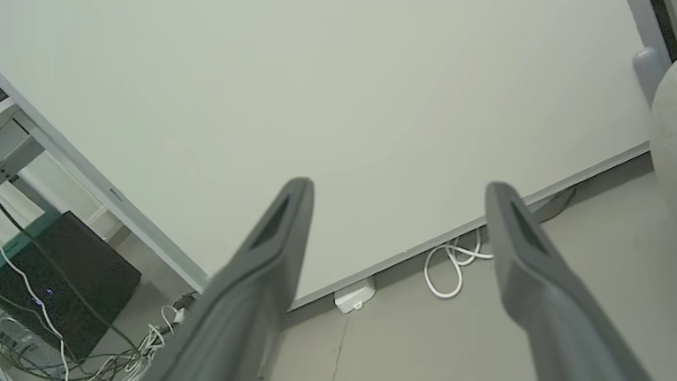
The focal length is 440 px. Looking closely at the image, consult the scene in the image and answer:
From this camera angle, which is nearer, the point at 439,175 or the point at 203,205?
the point at 439,175

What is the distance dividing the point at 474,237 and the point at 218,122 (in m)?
0.563

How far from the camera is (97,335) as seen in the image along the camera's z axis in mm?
1981

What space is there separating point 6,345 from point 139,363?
66.8 centimetres

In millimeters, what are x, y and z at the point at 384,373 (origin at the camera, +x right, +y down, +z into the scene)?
(83, 335, 803)

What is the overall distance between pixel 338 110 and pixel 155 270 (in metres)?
1.862

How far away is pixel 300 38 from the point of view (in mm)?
701

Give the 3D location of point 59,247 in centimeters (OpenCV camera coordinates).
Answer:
(-119.6, 24.2, 204.4)

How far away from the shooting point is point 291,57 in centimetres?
72.1

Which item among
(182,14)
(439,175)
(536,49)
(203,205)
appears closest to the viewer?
(536,49)

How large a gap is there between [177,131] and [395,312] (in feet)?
1.817

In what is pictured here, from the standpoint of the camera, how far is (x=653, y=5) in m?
0.585

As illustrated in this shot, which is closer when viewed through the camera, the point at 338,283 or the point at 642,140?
the point at 642,140

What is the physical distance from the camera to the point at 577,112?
680 mm

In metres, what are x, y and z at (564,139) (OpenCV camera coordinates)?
(0.393, -0.089, 0.710)

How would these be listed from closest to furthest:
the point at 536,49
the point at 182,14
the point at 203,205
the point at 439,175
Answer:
the point at 536,49
the point at 182,14
the point at 439,175
the point at 203,205

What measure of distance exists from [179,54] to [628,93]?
0.750 metres

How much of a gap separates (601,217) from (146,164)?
34.26 inches

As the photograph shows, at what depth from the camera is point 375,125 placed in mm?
759

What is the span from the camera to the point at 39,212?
2175 mm

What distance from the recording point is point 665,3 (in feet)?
1.877

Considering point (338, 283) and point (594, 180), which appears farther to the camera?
point (338, 283)

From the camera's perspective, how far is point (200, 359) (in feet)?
0.221
